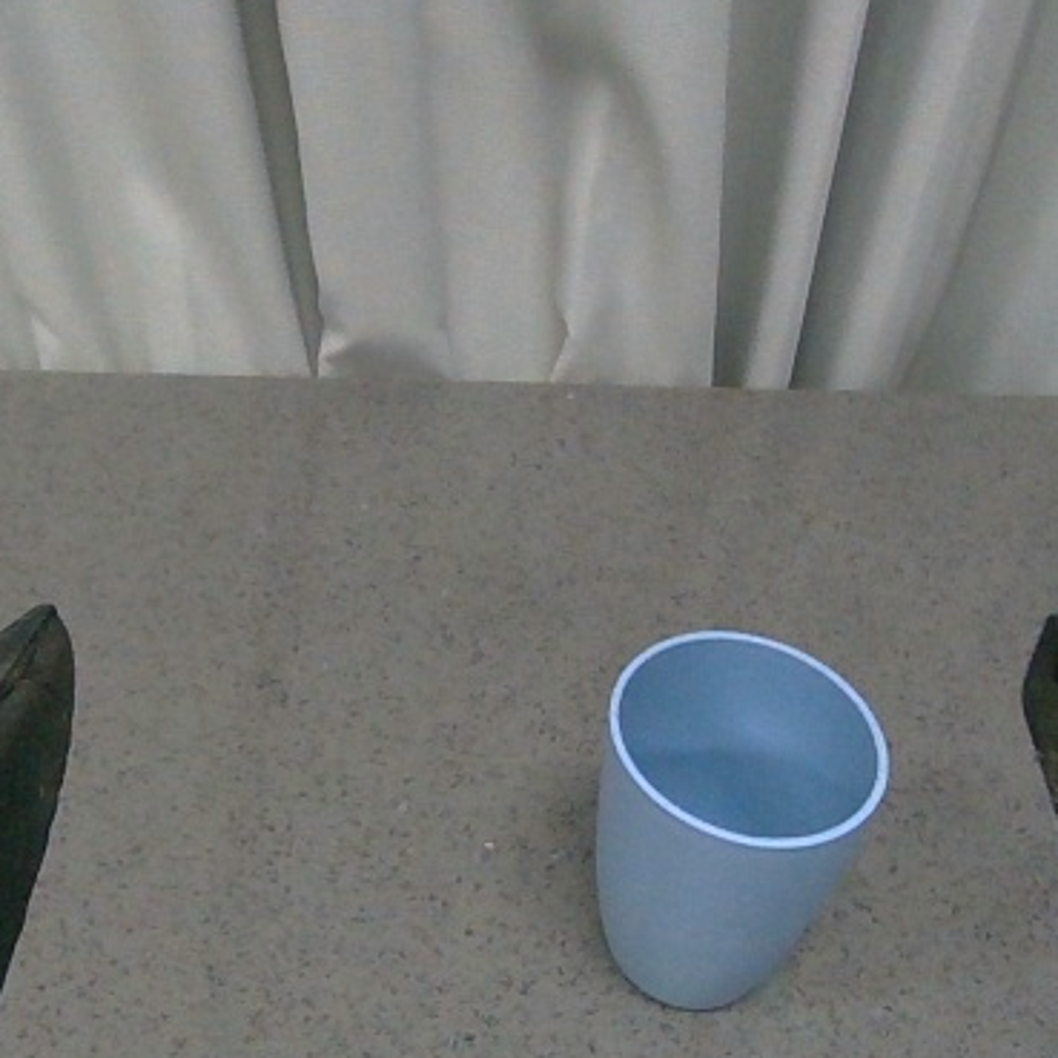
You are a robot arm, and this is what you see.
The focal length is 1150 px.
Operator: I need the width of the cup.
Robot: around 0.072 meters
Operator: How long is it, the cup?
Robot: around 0.117 meters
